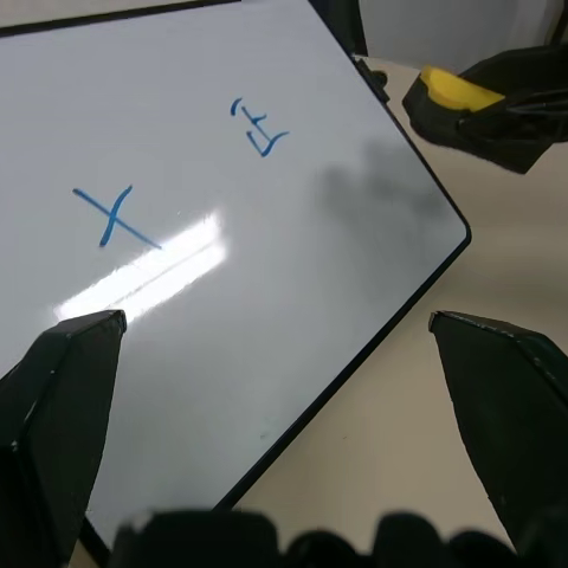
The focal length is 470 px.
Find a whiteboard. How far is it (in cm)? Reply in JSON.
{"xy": [18, 131], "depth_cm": 17.5}
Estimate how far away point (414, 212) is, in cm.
28.5
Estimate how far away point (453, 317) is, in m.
0.10
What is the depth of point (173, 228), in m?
0.19
